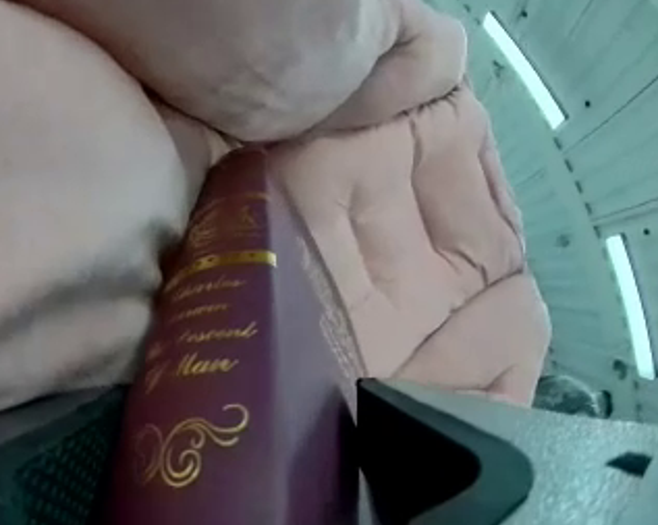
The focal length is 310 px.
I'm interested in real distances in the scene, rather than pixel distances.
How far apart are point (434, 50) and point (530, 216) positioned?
439.8 cm

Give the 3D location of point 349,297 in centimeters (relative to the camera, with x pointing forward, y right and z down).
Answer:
(41.5, 2.7, 4.6)

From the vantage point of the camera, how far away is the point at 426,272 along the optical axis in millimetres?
506

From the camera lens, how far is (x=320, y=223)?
15.01 inches

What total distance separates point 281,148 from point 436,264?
32.4cm

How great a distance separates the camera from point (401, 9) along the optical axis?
0.298 m

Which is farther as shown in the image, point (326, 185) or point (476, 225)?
point (476, 225)

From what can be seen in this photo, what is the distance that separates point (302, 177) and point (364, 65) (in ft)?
0.454

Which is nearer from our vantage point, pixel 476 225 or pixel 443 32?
pixel 443 32

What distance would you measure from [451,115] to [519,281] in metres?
0.344

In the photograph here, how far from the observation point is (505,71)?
3052 mm

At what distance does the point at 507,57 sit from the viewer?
8.019 ft

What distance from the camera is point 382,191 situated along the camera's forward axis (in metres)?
0.456

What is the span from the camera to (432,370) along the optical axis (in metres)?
0.458

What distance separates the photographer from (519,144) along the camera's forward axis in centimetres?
350.4

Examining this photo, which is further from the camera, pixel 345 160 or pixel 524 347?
pixel 524 347

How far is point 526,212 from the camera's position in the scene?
4.047 m

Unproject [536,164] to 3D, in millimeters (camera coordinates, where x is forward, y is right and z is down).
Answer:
(3398, 2447, -1055)

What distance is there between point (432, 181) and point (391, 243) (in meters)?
0.132

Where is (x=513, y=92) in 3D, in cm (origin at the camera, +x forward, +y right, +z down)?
(312.9, 214.4, -180.3)

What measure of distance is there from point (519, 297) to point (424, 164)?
0.318m
